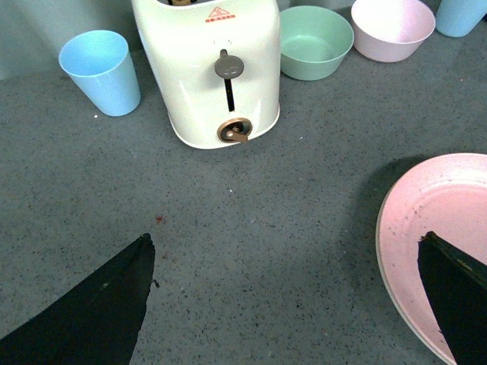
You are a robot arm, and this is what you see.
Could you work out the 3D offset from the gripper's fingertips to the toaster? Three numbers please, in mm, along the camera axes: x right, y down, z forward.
(-46, -136, 162)

